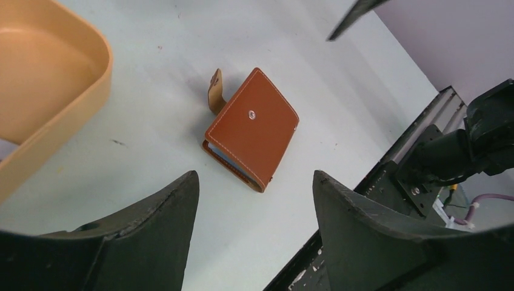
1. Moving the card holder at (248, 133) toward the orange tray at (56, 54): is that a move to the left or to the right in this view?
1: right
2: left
2
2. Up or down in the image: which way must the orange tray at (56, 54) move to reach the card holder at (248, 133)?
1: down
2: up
1
